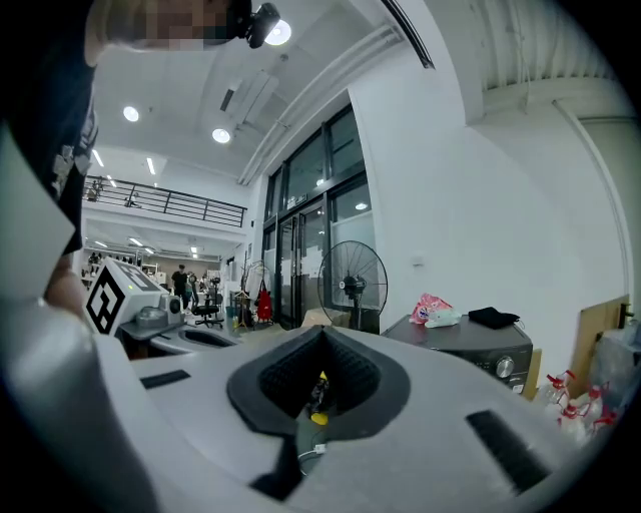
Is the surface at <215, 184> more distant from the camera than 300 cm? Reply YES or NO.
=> YES.
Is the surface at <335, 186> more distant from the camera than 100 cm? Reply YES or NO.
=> YES.
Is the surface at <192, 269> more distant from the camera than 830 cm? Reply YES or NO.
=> NO.
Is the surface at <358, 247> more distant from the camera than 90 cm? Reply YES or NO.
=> YES.
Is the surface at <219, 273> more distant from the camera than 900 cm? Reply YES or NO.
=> NO.
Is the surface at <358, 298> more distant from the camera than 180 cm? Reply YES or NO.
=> NO.
